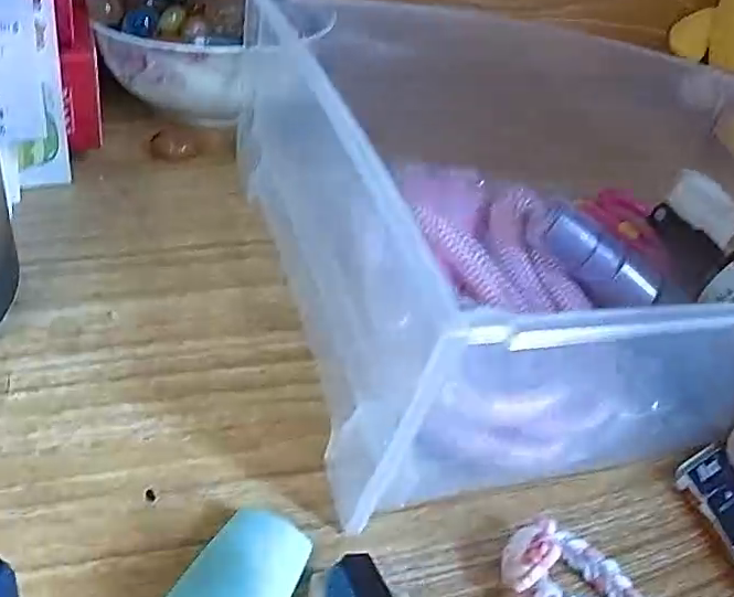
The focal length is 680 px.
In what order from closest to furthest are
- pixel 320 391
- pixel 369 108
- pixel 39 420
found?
1. pixel 39 420
2. pixel 320 391
3. pixel 369 108

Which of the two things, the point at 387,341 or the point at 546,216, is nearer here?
the point at 387,341

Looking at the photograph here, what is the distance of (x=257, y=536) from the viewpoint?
0.486 feet

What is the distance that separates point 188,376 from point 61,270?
0.062m

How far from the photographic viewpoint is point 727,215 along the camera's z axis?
29.6 cm

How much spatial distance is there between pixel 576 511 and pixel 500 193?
11.0 cm

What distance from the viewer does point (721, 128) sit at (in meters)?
0.321

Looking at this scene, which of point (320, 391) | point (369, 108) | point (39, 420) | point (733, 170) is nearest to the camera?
point (39, 420)

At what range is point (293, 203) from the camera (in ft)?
0.657

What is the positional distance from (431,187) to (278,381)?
0.278 ft

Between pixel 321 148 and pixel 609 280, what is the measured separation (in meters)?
0.103

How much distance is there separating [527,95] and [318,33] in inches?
3.84

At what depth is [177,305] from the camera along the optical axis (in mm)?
209

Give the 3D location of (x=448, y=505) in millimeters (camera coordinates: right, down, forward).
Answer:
(24, 55, 180)

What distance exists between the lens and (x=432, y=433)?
0.466ft

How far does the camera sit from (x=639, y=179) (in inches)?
13.36

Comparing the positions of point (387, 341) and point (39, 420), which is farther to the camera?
point (39, 420)

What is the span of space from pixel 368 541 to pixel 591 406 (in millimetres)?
66

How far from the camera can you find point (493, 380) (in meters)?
0.131

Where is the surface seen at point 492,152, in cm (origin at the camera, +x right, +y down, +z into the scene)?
(5.9, -6.5, 29.9)

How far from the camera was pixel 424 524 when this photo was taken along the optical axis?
17.4cm

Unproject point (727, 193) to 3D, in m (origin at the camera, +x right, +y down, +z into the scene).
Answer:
(0.195, -0.060, 0.322)

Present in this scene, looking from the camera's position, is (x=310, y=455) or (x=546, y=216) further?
(x=546, y=216)
